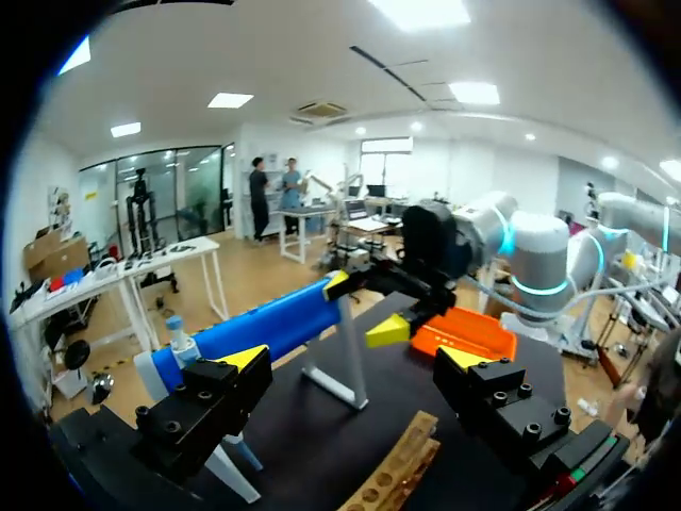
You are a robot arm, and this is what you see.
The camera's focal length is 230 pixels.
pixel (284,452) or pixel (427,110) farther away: Pixel (427,110)
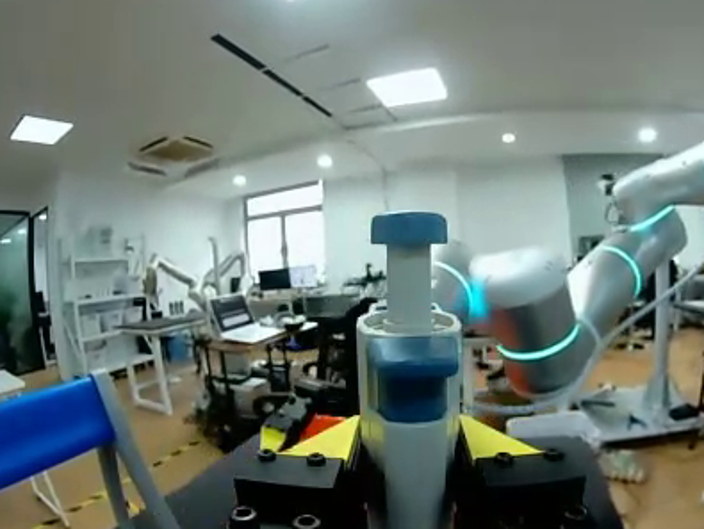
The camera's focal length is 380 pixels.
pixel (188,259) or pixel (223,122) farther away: Pixel (188,259)
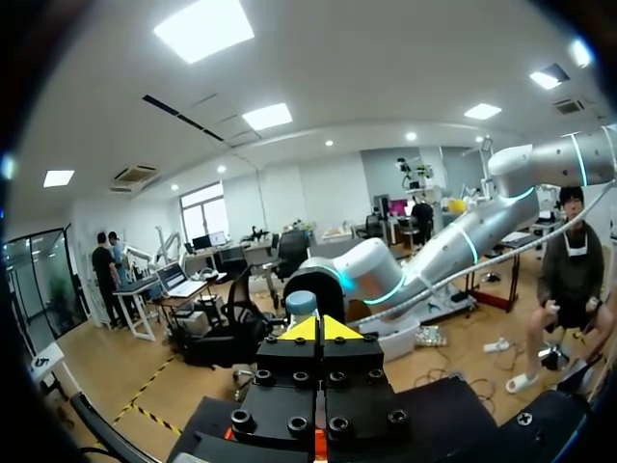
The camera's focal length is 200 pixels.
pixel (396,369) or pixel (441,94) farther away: Pixel (441,94)
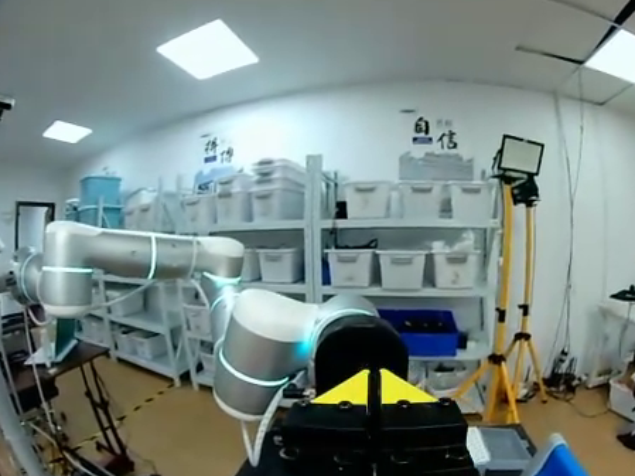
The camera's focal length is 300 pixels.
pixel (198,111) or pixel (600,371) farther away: Pixel (198,111)
